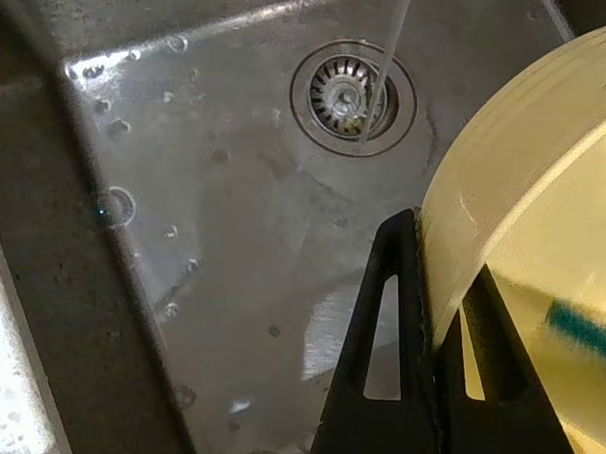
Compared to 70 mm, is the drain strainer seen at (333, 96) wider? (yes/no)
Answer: yes
